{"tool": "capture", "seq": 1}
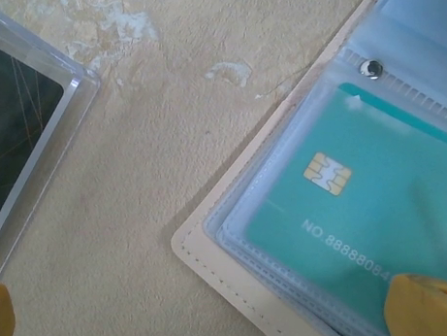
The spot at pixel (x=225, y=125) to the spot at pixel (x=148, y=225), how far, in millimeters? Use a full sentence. The Euclidean distance from the spot at pixel (x=225, y=125) to the spot at pixel (x=148, y=225) measures 42 mm.
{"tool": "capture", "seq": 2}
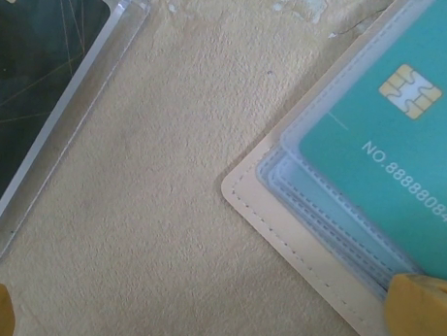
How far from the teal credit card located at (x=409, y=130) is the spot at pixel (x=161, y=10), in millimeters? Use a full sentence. Going straight from the spot at pixel (x=161, y=10) to the teal credit card located at (x=409, y=130) covers 82 mm.
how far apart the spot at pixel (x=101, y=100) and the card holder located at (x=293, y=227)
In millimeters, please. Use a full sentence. The distance of the spot at pixel (x=101, y=100) from the card holder located at (x=293, y=227) is about 72 mm.
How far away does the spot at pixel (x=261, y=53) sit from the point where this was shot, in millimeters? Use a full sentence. The z-distance from the camera to the spot at pixel (x=261, y=53) is 114 mm.
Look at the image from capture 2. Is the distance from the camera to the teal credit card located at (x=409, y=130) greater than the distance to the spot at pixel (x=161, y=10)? no
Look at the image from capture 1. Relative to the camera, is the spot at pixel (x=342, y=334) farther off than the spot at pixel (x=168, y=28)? no
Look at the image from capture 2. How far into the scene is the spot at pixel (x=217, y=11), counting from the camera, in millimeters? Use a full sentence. The estimated depth of the spot at pixel (x=217, y=11) from the camera is 118 mm.
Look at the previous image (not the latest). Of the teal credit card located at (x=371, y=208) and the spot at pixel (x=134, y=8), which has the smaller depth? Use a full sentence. Of the teal credit card located at (x=371, y=208) and the spot at pixel (x=134, y=8), the camera is closer to the teal credit card located at (x=371, y=208).
